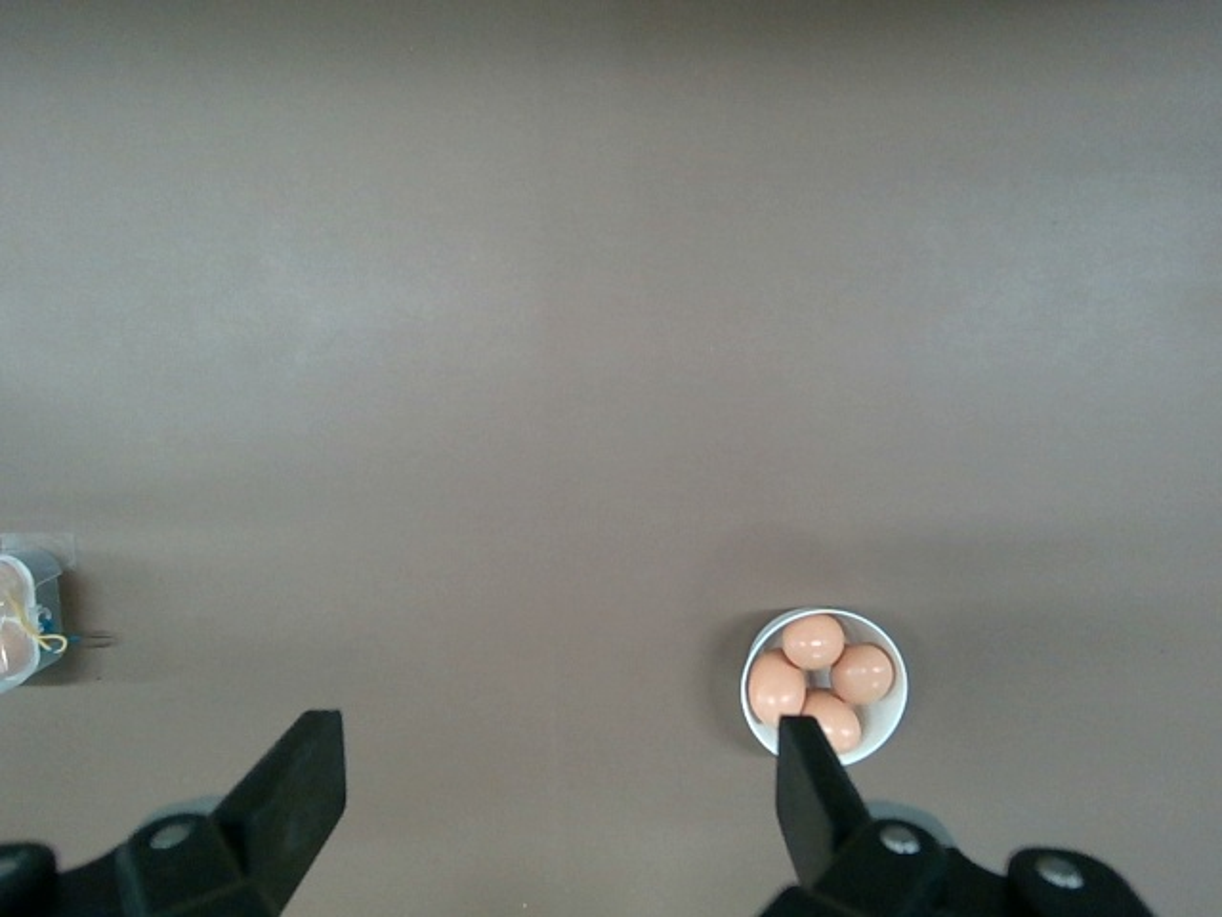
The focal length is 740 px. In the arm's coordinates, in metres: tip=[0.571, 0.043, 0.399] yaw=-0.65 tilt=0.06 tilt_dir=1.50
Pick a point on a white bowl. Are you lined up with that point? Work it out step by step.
White bowl: pixel (881, 717)
Where the gripper would land: (612, 504)
Offset right in the picture ≈ 0.190 m
Offset up in the picture ≈ -0.151 m
Picture right, in the arm's axes = (cos(yaw), sin(yaw)) = (cos(-0.65), sin(-0.65)) = (0.796, -0.605)
Picture up, in the arm's axes = (-sin(yaw), cos(yaw)) = (0.605, 0.796)
Move = offset right × picture right + offset up × picture up = 0.190 × (0.796, -0.605) + (-0.151) × (0.605, 0.796) = (0.060, -0.235) m
Target = tip + move = (0.571, 0.043) + (0.060, -0.235) = (0.631, -0.192) m
Length of the move = √(0.060² + (-0.235)²) = 0.243 m
Lined up (within 0.02 m)? 0.243 ≥ 0.02, so no
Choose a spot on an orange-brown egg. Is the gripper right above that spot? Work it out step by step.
Orange-brown egg: pixel (842, 726)
Where the gripper would land: (612, 504)
Offset right in the picture ≈ 0.157 m
Offset up in the picture ≈ -0.149 m
Picture right, in the arm's axes = (cos(yaw), sin(yaw)) = (cos(-0.65), sin(-0.65)) = (0.796, -0.605)
Picture up, in the arm's axes = (-sin(yaw), cos(yaw)) = (0.605, 0.796)
Move = offset right × picture right + offset up × picture up = 0.157 × (0.796, -0.605) + (-0.149) × (0.605, 0.796) = (0.035, -0.214) m
Target = tip + move = (0.571, 0.043) + (0.035, -0.214) = (0.606, -0.171) m
Length of the move = √(0.035² + (-0.214)²) = 0.217 m
Lined up (within 0.02 m)? 0.217 ≥ 0.02, so no
